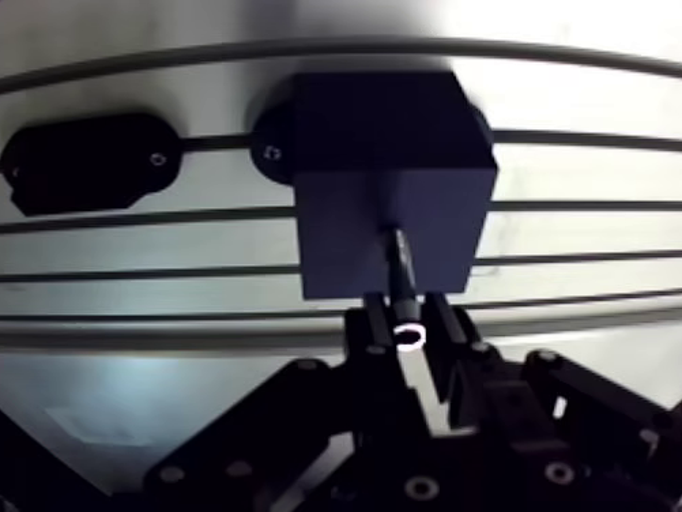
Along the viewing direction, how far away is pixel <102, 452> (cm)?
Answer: about 54.5 centimetres
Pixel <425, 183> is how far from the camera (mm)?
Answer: about 185 millimetres
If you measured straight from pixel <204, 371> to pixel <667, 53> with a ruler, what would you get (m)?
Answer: about 0.380 metres
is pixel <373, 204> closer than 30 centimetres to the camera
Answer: yes
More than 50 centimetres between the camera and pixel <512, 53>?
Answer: no
